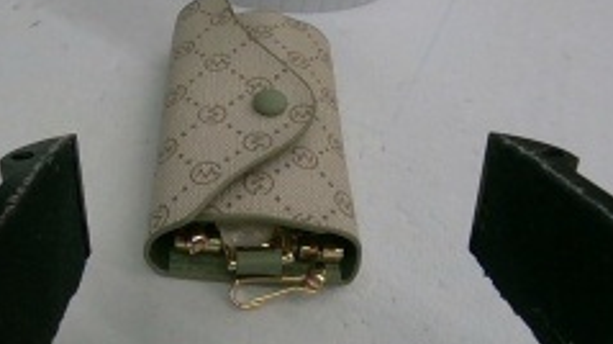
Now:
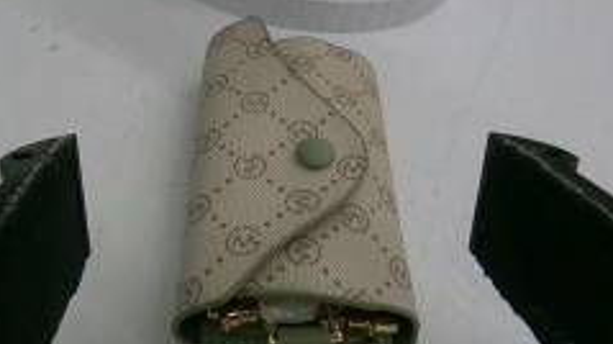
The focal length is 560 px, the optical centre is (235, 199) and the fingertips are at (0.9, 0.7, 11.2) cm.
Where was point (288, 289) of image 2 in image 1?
[245, 213]
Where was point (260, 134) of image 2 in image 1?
[221, 88]
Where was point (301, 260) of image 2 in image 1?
[256, 190]
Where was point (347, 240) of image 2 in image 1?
[297, 175]
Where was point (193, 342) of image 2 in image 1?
[163, 268]
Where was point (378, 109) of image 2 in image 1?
[330, 74]
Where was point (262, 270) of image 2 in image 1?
[222, 198]
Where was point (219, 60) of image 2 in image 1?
[186, 29]
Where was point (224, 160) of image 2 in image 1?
[189, 110]
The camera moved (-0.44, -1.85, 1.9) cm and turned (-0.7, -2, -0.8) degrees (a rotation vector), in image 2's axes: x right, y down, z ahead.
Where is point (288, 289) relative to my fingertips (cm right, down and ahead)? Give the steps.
In image 1: (245, 213)
Lens distortion: small
Corrected for the turn = (245, 213) rotated by (0.7, 2, 0.8) degrees = (264, 206)
Parallax in y = 206 - 289 = -83 px
Pixels from centre = 206 - 199 = 7 px
Depth = (focal length * move down - pixels from centre * move ahead) / parallax = (560 * (-1.85) - 7 * 1.9) / (-83) = (-1036 - 13.3) / (-83) = -1049.3 / (-83) = 12.6 cm
Right of the camera = (x - centre x) * depth / focal length = (288 - 235) * 12.6 / 560 = 1.2 cm
Down from the camera = (y - centre y) * depth / focal length = (289 - 199) * 12.6 / 560 = 2.0 cm
Offset = (right, down, depth) - fingertips = (1.2, 2.0, 12.6) - (0.9, 0.7, 11.2) = (0.3, 1.3, 1.4) cm
Would closing now pinch that exact spot? maybe
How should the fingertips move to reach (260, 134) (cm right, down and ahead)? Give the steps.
In image 1: (221, 88)
Lens distortion: small
Corrected for the turn = (221, 88) rotated by (0.7, 2, 0.8) degrees = (242, 81)
Parallax in y = 81 - 134 = -53 px
Pixels from centre = 81 - 199 = -118 px
Depth = (focal length * move down - pixels from centre * move ahead) / parallax = (560 * (-1.85) - (-118) * 1.9) / (-53) = (-1036 - (-224.2)) / (-53) = -811.8 / (-53) = 15.3 cm
Right of the camera = (x - centre x) * depth / focal length = (260 - 235) * 15.3 / 560 = 0.7 cm
Down from the camera = (y - centre y) * depth / focal length = (134 - 199) * 15.3 / 560 = -1.8 cm
Offset = (right, down, depth) - fingertips = (0.7, -1.8, 15.3) - (0.9, 0.7, 11.2) = (-0.2, -2.5, 4.1) cm
Would closing now pinch that exact spot? no
